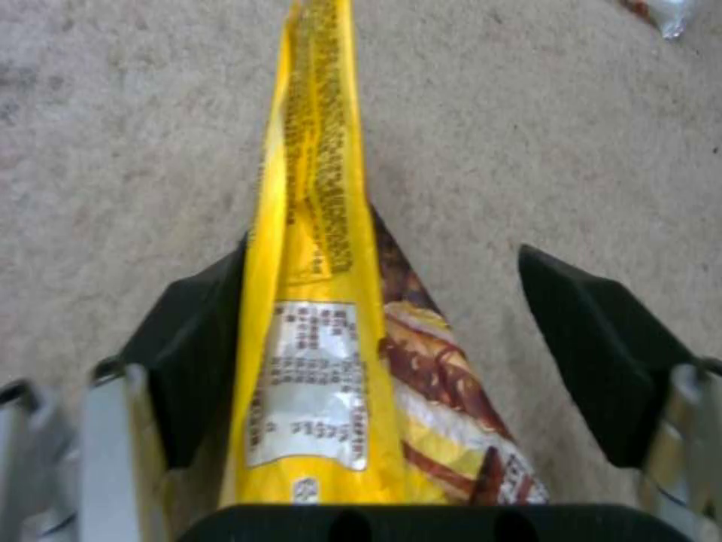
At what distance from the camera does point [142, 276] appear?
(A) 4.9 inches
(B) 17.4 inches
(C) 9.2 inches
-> (A)
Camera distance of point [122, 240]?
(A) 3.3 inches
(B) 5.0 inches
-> (B)
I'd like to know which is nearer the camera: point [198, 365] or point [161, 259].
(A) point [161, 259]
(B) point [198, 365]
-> (B)
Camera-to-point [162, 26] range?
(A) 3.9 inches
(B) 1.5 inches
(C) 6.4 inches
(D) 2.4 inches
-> (C)
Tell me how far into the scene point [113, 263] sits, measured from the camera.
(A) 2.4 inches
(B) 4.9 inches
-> (B)
